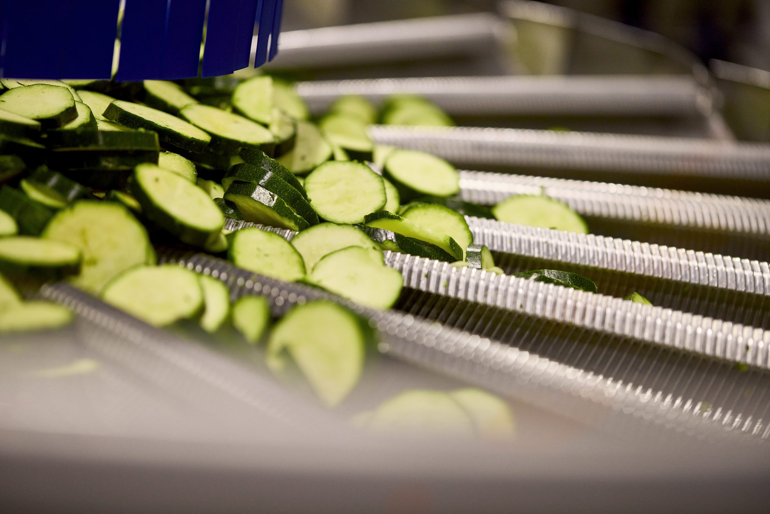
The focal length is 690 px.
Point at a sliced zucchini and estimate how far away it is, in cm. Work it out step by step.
Pixel: (100, 239)
Opposite edges: (55, 213), (142, 264)
Apparent span = √((142 − 55)² + (264 − 213)²) = 101 px
True span ≈ 4.6 cm
Depth = focal length × true span ÷ apparent span = 690 × 4.6 ÷ 101 = 31.4 cm
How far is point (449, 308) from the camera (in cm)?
37.0
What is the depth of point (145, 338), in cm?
29.0
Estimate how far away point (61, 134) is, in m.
0.346
